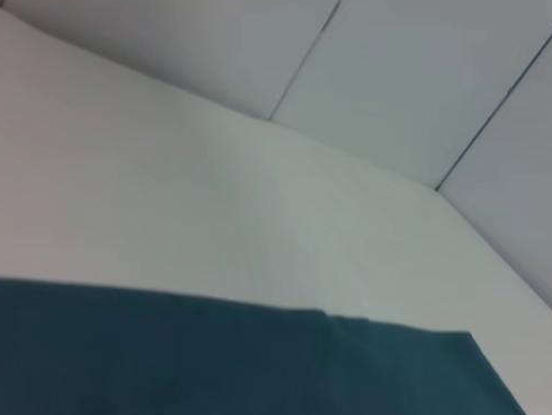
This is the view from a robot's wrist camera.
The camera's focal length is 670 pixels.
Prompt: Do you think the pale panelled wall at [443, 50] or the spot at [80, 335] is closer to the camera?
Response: The spot at [80, 335].

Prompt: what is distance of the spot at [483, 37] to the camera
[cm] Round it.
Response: ~107 centimeters.

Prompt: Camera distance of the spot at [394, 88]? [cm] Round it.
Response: ~107 centimeters.

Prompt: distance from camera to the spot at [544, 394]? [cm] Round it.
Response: ~73 centimeters.

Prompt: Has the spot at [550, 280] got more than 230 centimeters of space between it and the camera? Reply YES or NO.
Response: NO.

